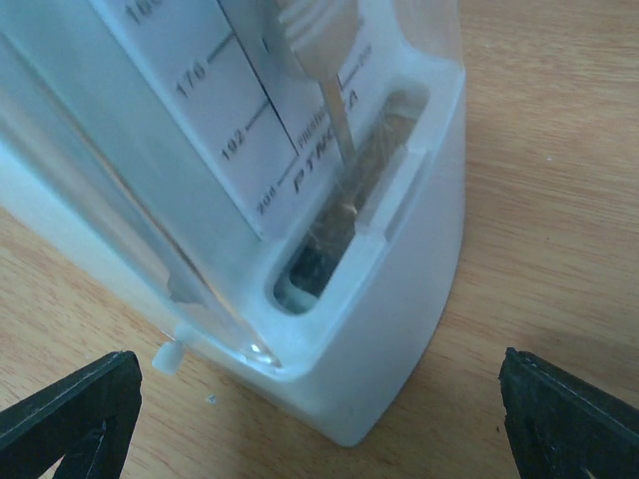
How far off is the surface at (604, 160) from whoever took this picture (inches)?

5.6 inches

Distance of the surface at (553, 347) from the lens (inches)?

4.5 inches

in the picture how much farther away the surface at (560, 104) is than the surface at (604, 307)
Give it in inches.

1.5 inches

Estimate how far from the lens the surface at (474, 239) is. Give it in inches.

5.4 inches

How far from the camera would you say the surface at (447, 413) is (inches)?

4.4 inches

Looking at this photo, what's the depth of the surface at (541, 46) (inches)?

6.8 inches

